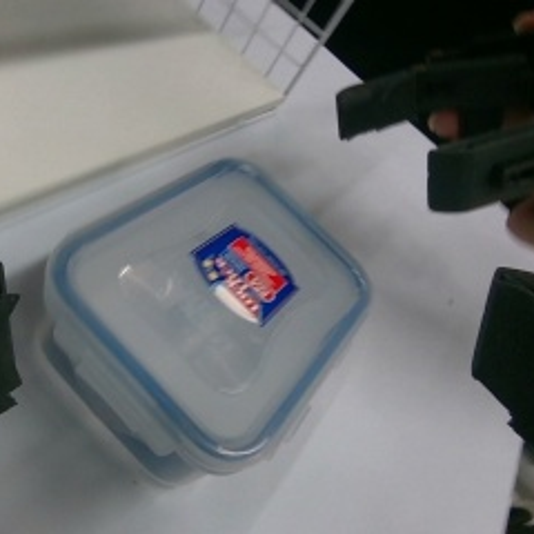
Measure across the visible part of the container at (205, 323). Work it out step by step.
Real size ≈ 9.1 cm
Edges: (107, 219), (299, 411)
Size in pixels = √((299 - 107)² + (411 - 219)²) = 272 px
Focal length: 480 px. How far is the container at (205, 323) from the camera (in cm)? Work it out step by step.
Depth = focal length · real size / size in pixels = 480 · 9.1 / 272 = 16.1 cm
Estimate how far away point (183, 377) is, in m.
0.146
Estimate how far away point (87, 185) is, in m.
0.239
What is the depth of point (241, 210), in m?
0.203
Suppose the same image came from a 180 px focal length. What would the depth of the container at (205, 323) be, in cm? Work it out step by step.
Depth = focal length · real size / size in pixels = 180 · 9.1 / 272 = 6.0 cm
